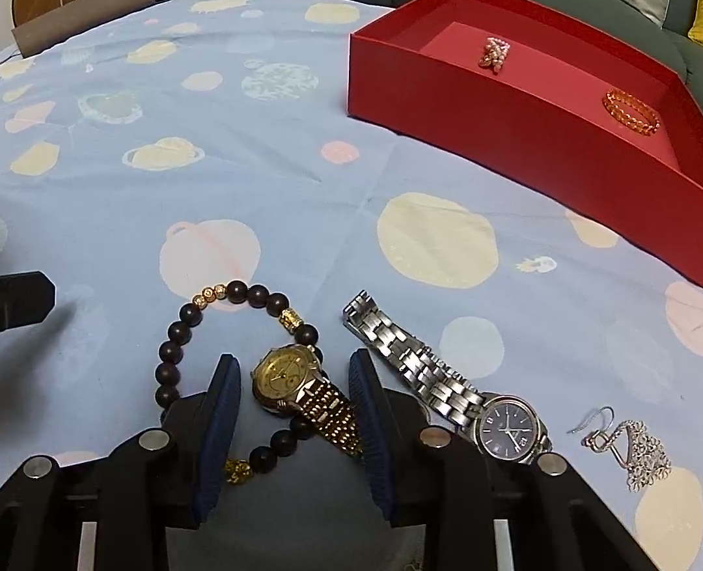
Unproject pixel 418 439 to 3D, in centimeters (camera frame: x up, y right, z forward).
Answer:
(-3.2, 1.5, 7.9)

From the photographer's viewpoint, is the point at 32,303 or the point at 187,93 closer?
the point at 32,303

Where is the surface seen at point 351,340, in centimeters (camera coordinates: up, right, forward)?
(-1.9, 0.0, 13.6)

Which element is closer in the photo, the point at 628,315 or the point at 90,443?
the point at 90,443

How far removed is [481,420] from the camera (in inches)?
4.67

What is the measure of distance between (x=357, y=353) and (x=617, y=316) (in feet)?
0.40

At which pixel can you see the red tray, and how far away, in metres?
[520, 130], 0.168 metres

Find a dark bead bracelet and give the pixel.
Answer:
[168,374]

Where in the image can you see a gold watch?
(299, 390)

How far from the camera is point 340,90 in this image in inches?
9.03

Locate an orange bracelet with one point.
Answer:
(634, 111)

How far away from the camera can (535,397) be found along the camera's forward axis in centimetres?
12.8

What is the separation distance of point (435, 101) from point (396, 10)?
0.269ft

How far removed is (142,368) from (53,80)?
301 millimetres

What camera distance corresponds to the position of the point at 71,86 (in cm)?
23.3

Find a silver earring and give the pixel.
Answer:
(631,446)

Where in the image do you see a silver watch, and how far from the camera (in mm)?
(448, 390), 126 mm

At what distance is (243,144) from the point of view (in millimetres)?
193

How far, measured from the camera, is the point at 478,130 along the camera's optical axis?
0.18 metres

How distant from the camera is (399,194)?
0.583ft

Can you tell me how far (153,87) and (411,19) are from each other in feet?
0.61

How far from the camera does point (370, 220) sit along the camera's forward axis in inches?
6.59

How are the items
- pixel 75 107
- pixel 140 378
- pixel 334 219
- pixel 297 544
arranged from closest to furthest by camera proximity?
pixel 297 544 → pixel 140 378 → pixel 334 219 → pixel 75 107
